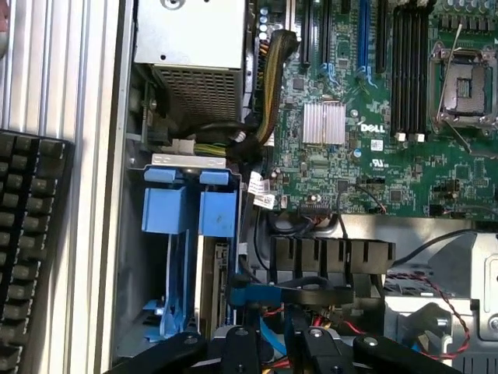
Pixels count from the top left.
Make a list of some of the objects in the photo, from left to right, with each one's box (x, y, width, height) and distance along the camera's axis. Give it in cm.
- black keyboard: [0, 130, 74, 244]; 30.2 cm
- silver heat sink: [135, 0, 112, 125]; 17.5 cm
- black cable bundle: [177, 121, 78, 18]; 23.6 cm
- black cable bundle: [226, 134, 35, 29]; 25.2 cm
- black cable bundle: [256, 30, 43, 115]; 24.4 cm
- black cable bundle: [266, 212, 48, 23]; 30.8 cm
- green motherboard: [268, 0, 230, 221]; 30.9 cm
- silver heat sink: [302, 102, 43, 43]; 31.2 cm

